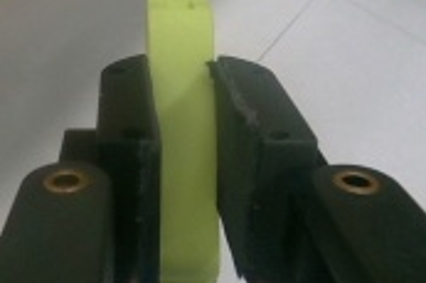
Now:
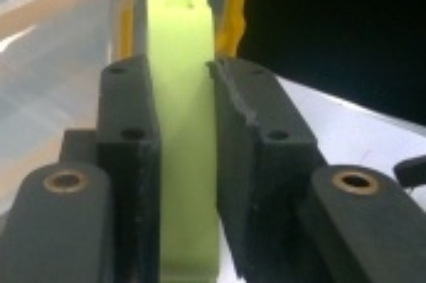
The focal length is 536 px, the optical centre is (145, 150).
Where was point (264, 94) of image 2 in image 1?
on the gripper
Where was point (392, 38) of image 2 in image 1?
out of view
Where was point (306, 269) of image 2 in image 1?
on the gripper
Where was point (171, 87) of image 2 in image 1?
moved
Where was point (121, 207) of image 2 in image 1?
on the gripper
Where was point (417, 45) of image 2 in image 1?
out of view
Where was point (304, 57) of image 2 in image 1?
out of view
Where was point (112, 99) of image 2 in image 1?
on the gripper
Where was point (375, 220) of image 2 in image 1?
on the gripper
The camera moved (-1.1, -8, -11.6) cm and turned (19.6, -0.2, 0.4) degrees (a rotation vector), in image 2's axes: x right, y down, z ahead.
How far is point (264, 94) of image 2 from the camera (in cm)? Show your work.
In image 1: it moves with the camera, so can't triangulate
Estimated depth ≈ 10.0 cm
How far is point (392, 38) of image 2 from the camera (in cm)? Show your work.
In image 1: out of view, so can't triangulate
Estimated depth ≈ 58.6 cm
